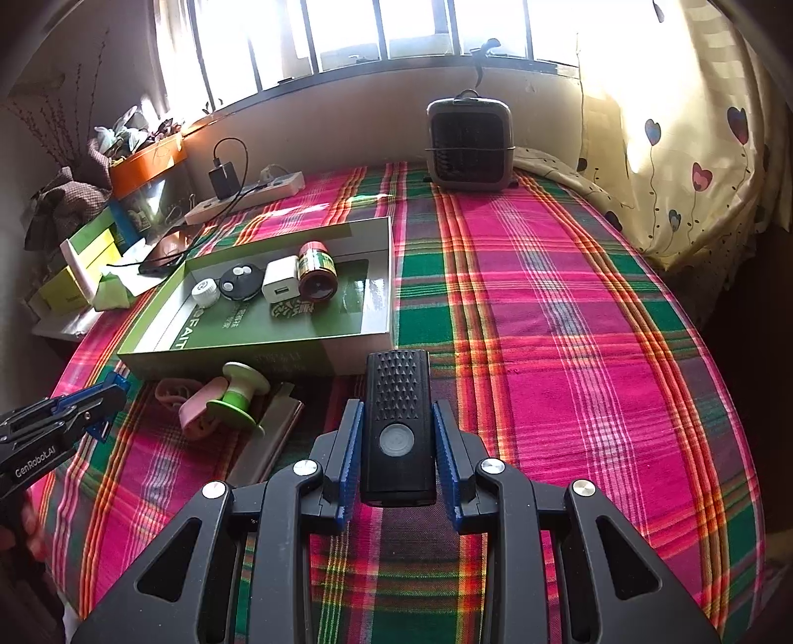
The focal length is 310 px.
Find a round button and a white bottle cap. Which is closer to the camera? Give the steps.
Round button: pixel (397, 439), depth ≈ 10.0 cm
White bottle cap: pixel (204, 292), depth ≈ 25.2 cm
Comparison: 10.0 < 25.2
Closer: round button
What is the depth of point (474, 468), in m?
0.076
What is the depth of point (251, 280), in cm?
25.9
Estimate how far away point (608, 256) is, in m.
0.241
